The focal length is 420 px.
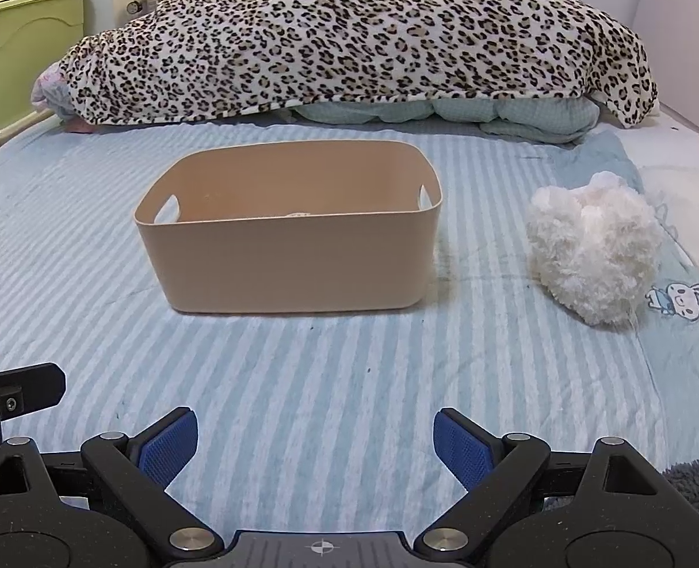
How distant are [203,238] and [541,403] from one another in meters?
0.323

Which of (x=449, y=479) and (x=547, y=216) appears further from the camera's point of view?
(x=547, y=216)

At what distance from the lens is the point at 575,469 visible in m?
0.080

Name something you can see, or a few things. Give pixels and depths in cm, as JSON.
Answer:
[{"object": "tan plastic bin", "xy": [290, 262], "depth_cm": 37.1}, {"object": "fluffy white plush", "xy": [595, 256], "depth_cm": 38.0}]

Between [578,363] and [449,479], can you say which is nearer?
[449,479]

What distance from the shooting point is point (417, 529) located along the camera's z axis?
0.847ft

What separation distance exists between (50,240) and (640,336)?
788 mm

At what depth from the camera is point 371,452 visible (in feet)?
1.004

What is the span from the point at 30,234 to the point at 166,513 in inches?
27.43

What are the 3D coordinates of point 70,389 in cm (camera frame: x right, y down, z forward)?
(-26.2, 9.6, 33.6)

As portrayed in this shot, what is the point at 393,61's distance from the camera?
771 mm

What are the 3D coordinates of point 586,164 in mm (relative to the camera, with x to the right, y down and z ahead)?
(465, -239, 732)

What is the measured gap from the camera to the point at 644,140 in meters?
0.727

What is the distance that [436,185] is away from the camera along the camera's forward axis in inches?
15.98

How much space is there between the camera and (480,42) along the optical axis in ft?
2.380

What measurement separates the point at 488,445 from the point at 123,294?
0.451 metres

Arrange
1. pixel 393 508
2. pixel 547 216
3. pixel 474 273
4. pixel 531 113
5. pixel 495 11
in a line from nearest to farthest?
pixel 393 508 → pixel 547 216 → pixel 474 273 → pixel 495 11 → pixel 531 113

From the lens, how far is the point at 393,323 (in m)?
0.412
